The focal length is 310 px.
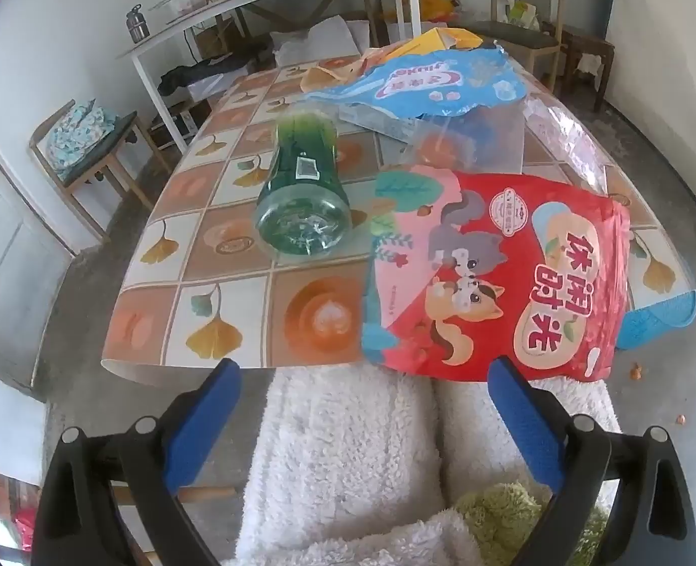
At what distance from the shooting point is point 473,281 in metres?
0.188

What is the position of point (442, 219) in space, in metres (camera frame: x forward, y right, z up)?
(0.193, 0.062, 0.041)

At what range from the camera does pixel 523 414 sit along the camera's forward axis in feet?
0.252

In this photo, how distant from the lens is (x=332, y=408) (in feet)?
0.712

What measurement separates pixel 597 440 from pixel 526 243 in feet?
0.510

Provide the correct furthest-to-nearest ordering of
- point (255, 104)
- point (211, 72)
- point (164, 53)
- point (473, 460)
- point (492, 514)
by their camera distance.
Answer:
point (164, 53) > point (211, 72) > point (255, 104) > point (473, 460) > point (492, 514)

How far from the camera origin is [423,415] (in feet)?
0.763

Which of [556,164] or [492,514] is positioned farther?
[556,164]

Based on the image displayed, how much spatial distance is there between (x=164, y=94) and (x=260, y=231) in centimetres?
150.2

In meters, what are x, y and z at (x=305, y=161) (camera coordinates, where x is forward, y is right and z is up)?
(0.248, -0.037, 0.103)

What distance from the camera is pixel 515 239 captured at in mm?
183

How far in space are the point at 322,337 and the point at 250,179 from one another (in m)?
0.208

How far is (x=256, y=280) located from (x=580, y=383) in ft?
0.941

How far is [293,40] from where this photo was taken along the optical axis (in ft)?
3.995

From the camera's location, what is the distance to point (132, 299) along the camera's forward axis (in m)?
0.283

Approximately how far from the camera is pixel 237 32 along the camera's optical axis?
153.6 centimetres

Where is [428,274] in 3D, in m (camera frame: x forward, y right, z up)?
(0.193, 0.051, 0.005)

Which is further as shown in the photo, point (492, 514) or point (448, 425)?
point (448, 425)

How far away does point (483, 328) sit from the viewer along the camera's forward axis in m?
0.187

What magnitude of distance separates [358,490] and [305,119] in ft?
1.123

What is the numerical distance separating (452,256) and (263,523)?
0.238 metres

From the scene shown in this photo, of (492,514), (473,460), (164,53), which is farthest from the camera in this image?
(164,53)

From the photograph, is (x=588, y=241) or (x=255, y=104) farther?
(x=255, y=104)
